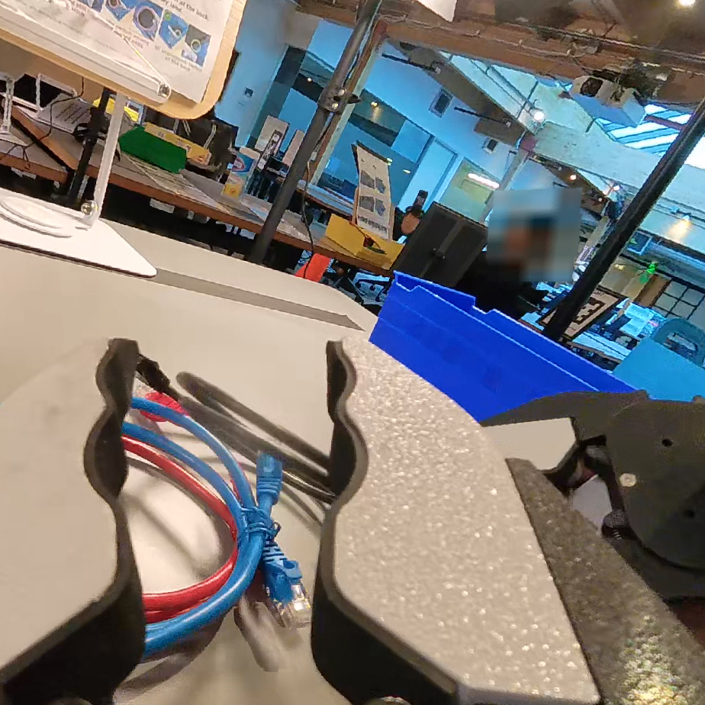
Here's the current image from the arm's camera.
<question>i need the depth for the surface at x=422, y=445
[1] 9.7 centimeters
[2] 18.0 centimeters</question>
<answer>[1] 9.7 centimeters</answer>
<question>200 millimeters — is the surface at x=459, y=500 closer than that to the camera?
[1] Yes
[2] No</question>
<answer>[1] Yes</answer>
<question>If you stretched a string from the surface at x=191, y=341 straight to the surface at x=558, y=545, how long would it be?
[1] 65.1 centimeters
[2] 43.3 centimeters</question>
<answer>[2] 43.3 centimeters</answer>
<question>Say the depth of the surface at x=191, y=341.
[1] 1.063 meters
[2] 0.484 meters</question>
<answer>[2] 0.484 meters</answer>
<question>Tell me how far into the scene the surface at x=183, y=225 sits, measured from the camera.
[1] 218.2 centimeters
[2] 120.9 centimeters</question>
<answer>[1] 218.2 centimeters</answer>
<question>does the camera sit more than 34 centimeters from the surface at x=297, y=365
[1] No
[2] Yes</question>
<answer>[2] Yes</answer>
